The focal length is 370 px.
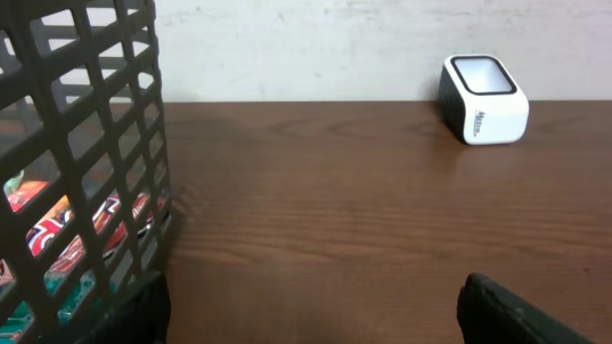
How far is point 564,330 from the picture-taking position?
65 mm

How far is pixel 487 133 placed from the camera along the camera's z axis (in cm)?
47.2

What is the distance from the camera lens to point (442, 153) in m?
0.470

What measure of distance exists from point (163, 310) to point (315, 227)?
10.40 inches

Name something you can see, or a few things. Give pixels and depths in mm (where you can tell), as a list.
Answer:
- small white box (486, 98): 456 mm
- basket wall (71, 128)

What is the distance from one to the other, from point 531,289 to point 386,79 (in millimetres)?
379

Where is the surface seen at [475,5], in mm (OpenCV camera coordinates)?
(244, -240, 519)

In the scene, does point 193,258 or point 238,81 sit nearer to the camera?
point 193,258

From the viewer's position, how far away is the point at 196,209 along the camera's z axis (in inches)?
15.14

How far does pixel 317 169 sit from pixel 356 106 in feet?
0.626

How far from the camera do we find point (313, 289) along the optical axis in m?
0.299

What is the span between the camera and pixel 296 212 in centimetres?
37.9

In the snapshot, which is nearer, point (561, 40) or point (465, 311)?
point (465, 311)

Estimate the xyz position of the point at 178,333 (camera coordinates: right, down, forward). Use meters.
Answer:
(-0.092, 0.116, 0.269)

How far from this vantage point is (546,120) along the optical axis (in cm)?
54.4

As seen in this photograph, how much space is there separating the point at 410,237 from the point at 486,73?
0.922ft

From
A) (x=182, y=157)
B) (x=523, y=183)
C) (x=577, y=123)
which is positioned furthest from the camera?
(x=577, y=123)

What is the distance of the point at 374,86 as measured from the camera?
0.589 meters
